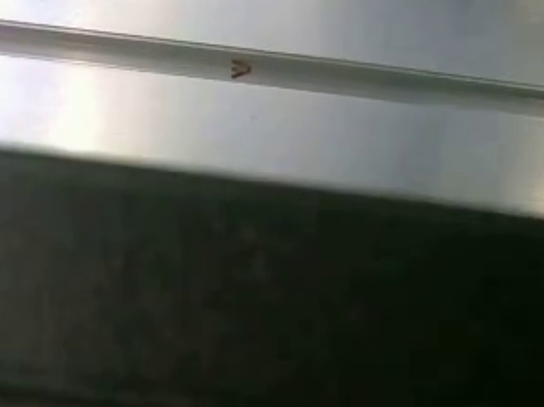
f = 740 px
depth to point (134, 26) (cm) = 21
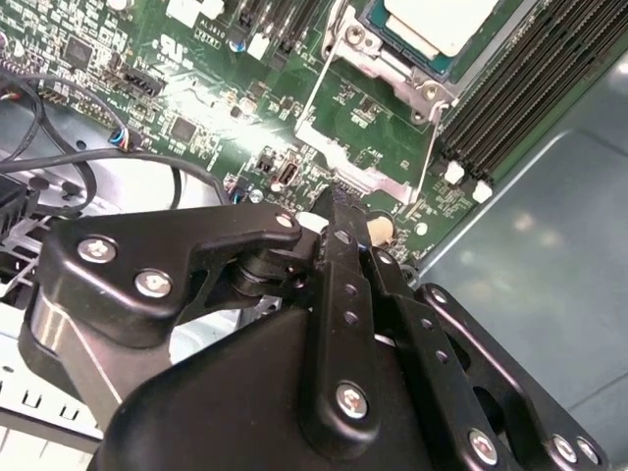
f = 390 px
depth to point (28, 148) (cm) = 21
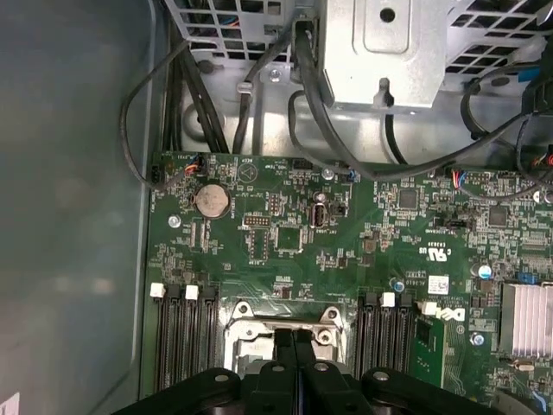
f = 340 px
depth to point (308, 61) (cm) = 15
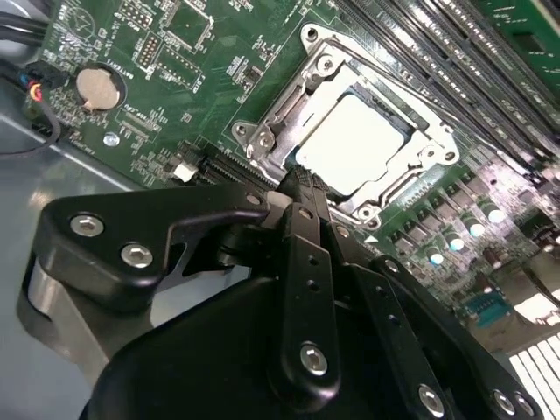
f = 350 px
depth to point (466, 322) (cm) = 24
